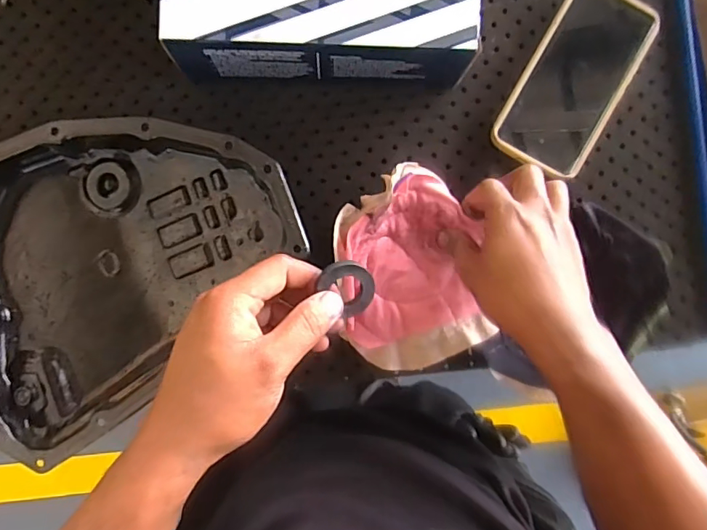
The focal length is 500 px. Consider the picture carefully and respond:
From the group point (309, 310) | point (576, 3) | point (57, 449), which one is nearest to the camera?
point (309, 310)

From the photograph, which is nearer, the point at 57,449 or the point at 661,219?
the point at 57,449

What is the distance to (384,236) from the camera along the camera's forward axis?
426 mm

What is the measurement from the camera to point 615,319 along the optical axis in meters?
0.428

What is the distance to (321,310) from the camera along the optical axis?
0.298m

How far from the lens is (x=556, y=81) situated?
1.428ft

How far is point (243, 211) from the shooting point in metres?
0.410

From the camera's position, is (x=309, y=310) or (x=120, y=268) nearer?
(x=309, y=310)

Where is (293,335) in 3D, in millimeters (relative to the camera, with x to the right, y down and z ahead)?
(-34, 40, 279)

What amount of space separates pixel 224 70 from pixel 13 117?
198 millimetres

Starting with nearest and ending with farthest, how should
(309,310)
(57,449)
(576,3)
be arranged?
1. (309,310)
2. (57,449)
3. (576,3)

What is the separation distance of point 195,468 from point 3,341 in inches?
10.60

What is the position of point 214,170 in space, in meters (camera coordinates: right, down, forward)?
(-0.116, -0.079, 0.413)

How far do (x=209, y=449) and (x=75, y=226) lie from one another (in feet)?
0.908

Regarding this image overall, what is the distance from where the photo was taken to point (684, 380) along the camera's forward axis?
5.013ft

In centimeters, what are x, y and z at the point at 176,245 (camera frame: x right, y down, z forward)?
(-15.1, -1.7, 42.1)

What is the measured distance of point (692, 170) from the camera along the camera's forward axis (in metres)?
0.451

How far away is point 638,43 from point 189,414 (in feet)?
1.505

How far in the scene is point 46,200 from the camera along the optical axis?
434 mm

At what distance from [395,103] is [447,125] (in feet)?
0.163

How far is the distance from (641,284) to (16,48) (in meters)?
0.577

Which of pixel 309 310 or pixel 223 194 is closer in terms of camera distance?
pixel 309 310

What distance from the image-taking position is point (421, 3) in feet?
1.199
